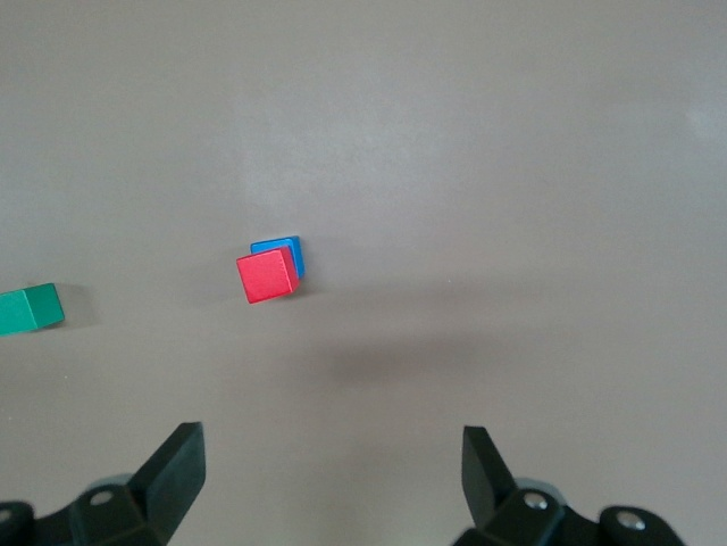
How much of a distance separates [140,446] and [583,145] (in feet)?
2.276

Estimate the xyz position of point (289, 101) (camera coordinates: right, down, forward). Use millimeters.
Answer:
(-93, -208, 527)

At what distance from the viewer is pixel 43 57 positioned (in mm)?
520

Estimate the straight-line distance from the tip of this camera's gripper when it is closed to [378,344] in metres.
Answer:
0.407

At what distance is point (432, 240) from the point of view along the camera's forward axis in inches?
21.67

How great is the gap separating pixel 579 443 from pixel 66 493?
2.310 feet

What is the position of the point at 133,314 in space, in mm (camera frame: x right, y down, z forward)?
(-301, 51, 564)

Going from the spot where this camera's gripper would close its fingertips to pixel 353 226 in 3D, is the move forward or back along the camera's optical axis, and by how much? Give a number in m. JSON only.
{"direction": "forward", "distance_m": 0.384}

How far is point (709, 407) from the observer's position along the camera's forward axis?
1.903 ft

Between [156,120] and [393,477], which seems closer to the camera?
[156,120]

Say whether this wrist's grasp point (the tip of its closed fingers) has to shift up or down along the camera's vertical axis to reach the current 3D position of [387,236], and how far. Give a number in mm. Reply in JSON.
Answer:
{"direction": "up", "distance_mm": 108}

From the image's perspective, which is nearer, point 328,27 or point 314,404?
point 328,27

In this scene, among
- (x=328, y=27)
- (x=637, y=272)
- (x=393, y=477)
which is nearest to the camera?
(x=328, y=27)

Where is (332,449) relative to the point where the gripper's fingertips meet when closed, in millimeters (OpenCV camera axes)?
(-35, 175, 426)

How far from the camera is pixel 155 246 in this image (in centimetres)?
55.2

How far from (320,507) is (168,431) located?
23.1 centimetres

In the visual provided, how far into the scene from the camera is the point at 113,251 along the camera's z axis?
55.2 centimetres

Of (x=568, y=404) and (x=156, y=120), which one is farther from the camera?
(x=568, y=404)

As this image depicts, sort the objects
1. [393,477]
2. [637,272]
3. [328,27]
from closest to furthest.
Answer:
[328,27] → [637,272] → [393,477]

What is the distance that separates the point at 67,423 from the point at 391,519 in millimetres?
458

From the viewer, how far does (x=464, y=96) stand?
526 mm

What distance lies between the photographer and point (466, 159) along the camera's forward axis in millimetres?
536

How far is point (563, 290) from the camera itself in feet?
1.833

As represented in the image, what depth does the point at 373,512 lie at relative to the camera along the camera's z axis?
603mm

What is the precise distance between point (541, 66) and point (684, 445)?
531 mm

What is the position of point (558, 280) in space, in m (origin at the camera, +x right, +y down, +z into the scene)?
(0.244, 0.007, 0.557)

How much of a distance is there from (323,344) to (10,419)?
17.05 inches
